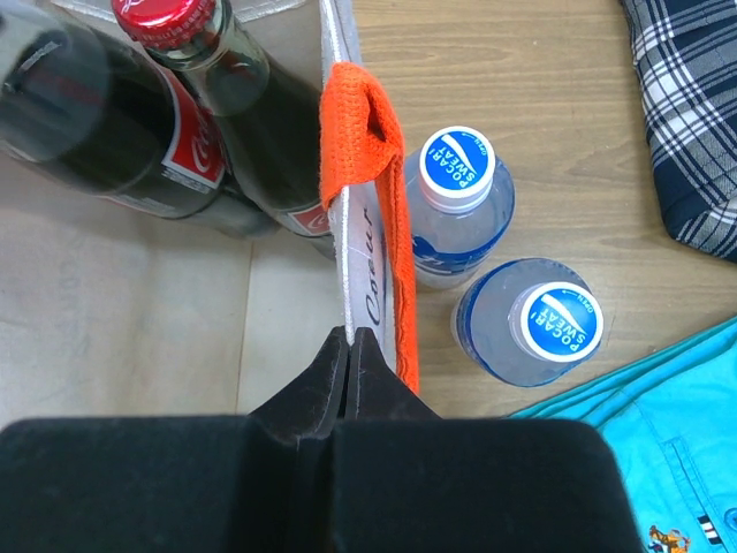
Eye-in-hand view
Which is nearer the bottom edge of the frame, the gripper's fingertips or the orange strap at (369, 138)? the gripper's fingertips
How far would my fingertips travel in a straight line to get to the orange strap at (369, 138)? approx 6.3 cm
